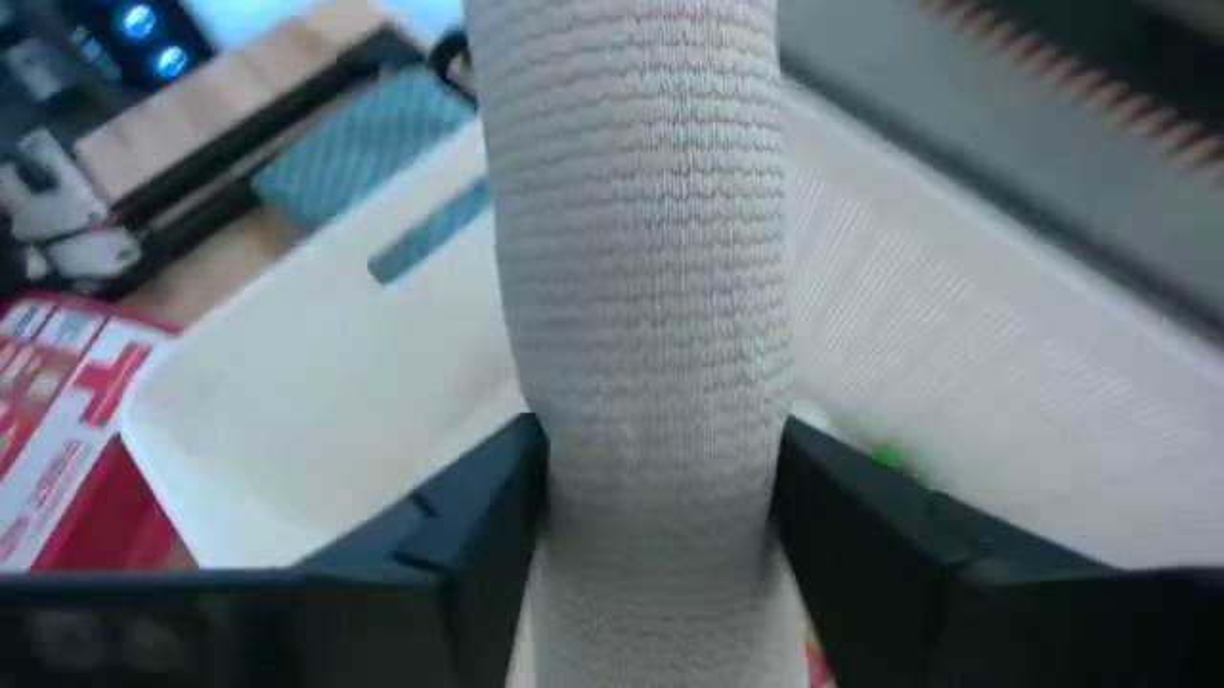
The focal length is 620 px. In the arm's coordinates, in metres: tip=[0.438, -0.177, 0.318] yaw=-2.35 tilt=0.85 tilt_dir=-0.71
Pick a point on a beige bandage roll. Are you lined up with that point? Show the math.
Beige bandage roll: at (641, 270)
Spot straight below the gripper: (670, 451)
Error right in the picture: about -0.003 m
Error up in the picture: about 0.015 m
Picture right, in the arm's axes = (cos(yaw), sin(yaw)) = (cos(-2.35), sin(-2.35)) = (-0.703, -0.711)
Picture up, in the arm's axes = (-sin(yaw), cos(yaw)) = (0.711, -0.703)
Move = error right * picture right + error up * picture up = -0.003 * (-0.703, -0.711) + 0.015 * (0.711, -0.703) = (0.013, -0.008) m
Goal = tip + move = (0.438, -0.177) + (0.013, -0.008) = (0.451, -0.185) m
Length of the move = sqrt(0.013^2 + (-0.008)^2) = 0.015 m
Lined up (within 0.02 m)? 0.015 < 0.02, so yes
